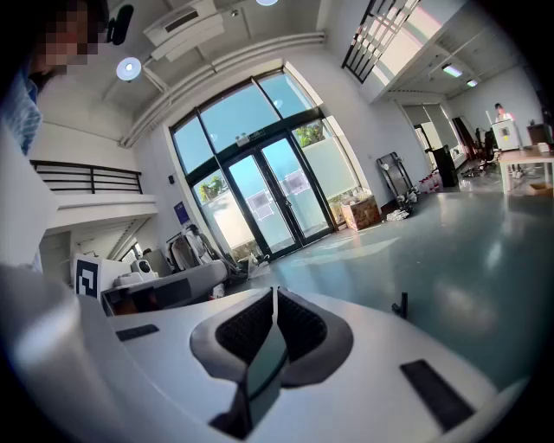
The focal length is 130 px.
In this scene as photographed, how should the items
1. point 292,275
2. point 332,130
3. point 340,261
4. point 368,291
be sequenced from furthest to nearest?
point 332,130
point 292,275
point 340,261
point 368,291

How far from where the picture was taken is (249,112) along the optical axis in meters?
2.469

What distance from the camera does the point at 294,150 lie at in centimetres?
257.2

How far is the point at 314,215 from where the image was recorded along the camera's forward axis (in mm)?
2764

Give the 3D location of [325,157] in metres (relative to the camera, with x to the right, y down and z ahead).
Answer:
(1.096, -1.489, 2.598)

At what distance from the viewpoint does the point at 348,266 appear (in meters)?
1.466

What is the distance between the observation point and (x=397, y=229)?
1538mm

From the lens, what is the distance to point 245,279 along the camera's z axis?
2530 millimetres

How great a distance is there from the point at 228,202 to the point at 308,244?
202.1 cm

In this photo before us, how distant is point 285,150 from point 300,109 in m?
1.195

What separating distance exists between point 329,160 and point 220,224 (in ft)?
9.382

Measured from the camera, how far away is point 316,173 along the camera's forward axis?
2651 millimetres

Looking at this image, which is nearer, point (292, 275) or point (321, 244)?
point (292, 275)

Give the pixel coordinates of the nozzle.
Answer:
(402, 305)

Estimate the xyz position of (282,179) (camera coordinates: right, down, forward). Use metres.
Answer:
(0.134, -0.950, 2.679)

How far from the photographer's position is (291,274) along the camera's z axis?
1.984 metres

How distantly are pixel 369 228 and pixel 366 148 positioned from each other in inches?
67.52

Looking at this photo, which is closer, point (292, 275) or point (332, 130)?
point (292, 275)
